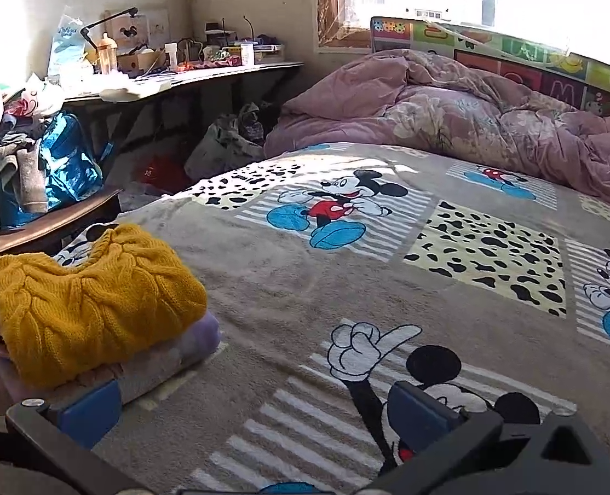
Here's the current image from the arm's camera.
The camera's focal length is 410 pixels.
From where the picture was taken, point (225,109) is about 195.0 cm away.
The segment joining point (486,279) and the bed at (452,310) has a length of 11.6 cm.
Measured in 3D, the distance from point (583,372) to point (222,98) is 194.1 cm.
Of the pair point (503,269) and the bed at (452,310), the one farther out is point (503,269).
